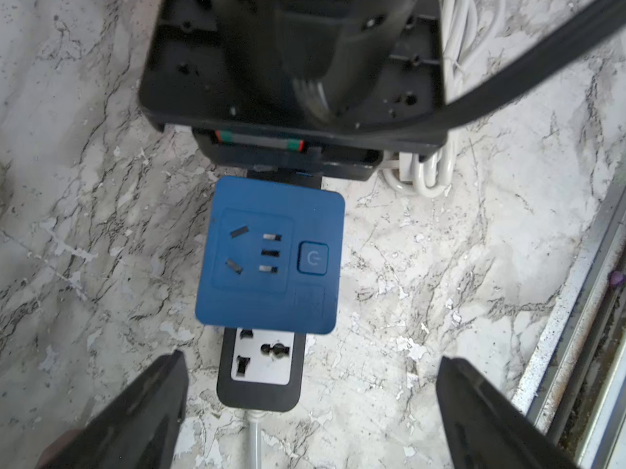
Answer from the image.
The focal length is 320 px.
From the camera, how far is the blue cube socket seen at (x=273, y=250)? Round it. It's about 14cm away.
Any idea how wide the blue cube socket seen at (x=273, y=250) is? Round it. I'd put it at 6cm.
